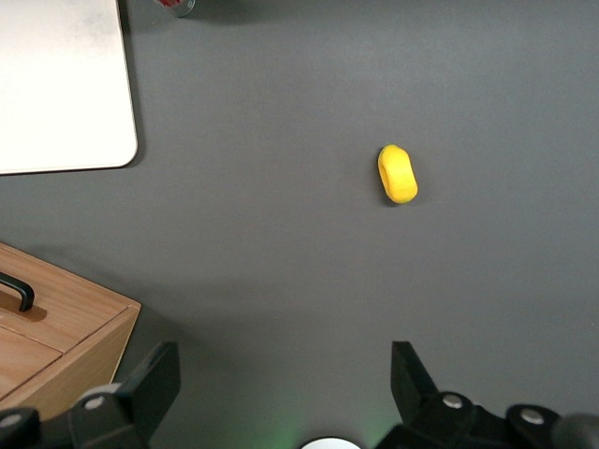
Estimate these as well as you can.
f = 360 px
What's the depth of the spot at <571, 24> in this frame? Give it in centimetres. Roughly is fine. Answer in a sentence.
Seen from the camera, the spot at <571, 24> lies at a depth of 51 cm.
What's the depth of the spot at <453, 404> in this frame? Give it in centimetres. Roughly is fine. Answer in a sentence.
Seen from the camera, the spot at <453, 404> lies at a depth of 9 cm.
What's the depth of the spot at <213, 100> in this frame? Give it in centimetres. Roughly is fine. Answer in a sentence.
Seen from the camera, the spot at <213, 100> lies at a depth of 53 cm.
What's the depth of the spot at <168, 18> in this frame? Give it in centimetres. Roughly is fine. Answer in a sentence.
Seen from the camera, the spot at <168, 18> lies at a depth of 51 cm.
What's the depth of the spot at <160, 72> in this frame? Give it in centimetres. Roughly is fine. Answer in a sentence.
Seen from the camera, the spot at <160, 72> lies at a depth of 52 cm.
What's the depth of the spot at <43, 410> in this frame? Give it in centimetres. Roughly is fine. Answer in a sentence.
Seen from the camera, the spot at <43, 410> lies at a depth of 41 cm.
Please tell me the depth of the spot at <209, 72> as seen from the camera. Give it in centimetres. Roughly is fine. Answer in a sentence.
In camera coordinates, the spot at <209, 72> has a depth of 52 cm.
